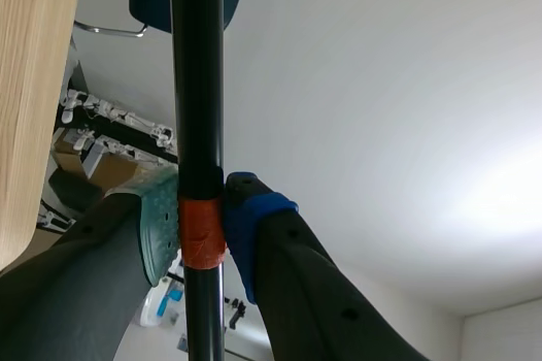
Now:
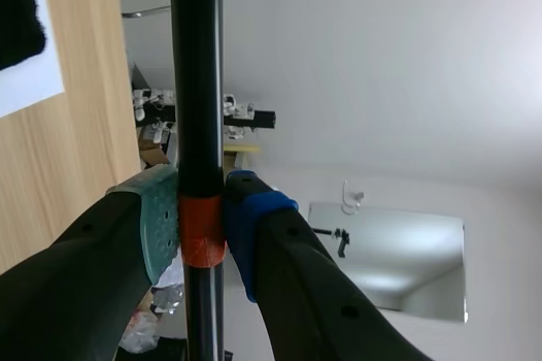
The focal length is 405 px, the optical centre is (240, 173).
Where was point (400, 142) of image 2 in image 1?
[318, 222]
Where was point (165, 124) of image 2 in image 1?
[91, 133]
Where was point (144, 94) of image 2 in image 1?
[79, 97]
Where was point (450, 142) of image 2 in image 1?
[362, 236]
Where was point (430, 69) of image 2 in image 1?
[364, 167]
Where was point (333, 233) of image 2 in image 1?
[230, 302]
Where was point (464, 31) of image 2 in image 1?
[404, 145]
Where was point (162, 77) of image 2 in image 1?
[104, 87]
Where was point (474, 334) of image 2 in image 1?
out of view
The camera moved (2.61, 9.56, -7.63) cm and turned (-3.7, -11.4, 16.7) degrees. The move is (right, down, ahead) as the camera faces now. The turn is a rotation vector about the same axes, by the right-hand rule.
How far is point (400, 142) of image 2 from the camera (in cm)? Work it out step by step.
In image 1: (318, 222)
Lens distortion: small
Without the rotation = (318, 222) rotated by (3.7, 11.4, -16.7) degrees = (412, 160)
Disparity in y = 160 - 142 = 18 px
Pixels from centre = 160 - 173 = -13 px
Depth = (focal length * move down - pixels from centre * move ahead) / disparity = (405 * 9.56 - (-13) * (-7.63)) / 18 = (3871.8 - 99.19) / 18 = 3772.61 / 18 = 209.6 cm
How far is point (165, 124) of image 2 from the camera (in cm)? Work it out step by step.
In image 1: (91, 133)
Lens distortion: small
Without the rotation = (91, 133) rotated by (3.7, 11.4, -16.7) degrees = (167, 141)
Disparity in y = 141 - 124 = 17 px
Pixels from centre = 141 - 173 = -32 px
Depth = (focal length * move down - pixels from centre * move ahead) / disparity = (405 * 9.56 - (-32) * (-7.63)) / 17 = (3871.8 - 244.16) / 17 = 3627.64 / 17 = 213.4 cm
